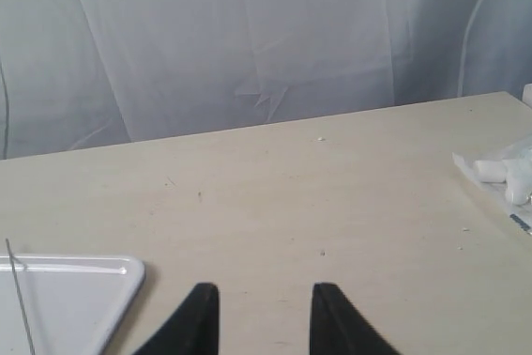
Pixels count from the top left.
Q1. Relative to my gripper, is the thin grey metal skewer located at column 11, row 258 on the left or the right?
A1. For the thin grey metal skewer located at column 11, row 258, it's left.

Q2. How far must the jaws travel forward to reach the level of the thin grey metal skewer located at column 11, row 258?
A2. Close to 31.7cm.

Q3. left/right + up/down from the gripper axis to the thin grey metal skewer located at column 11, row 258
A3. Aligning the claw with the thin grey metal skewer located at column 11, row 258 in the gripper's frame takes 25.2cm to the left and 15.2cm down.

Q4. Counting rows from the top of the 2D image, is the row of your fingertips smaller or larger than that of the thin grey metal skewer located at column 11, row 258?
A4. The row number is larger for the fingertips.

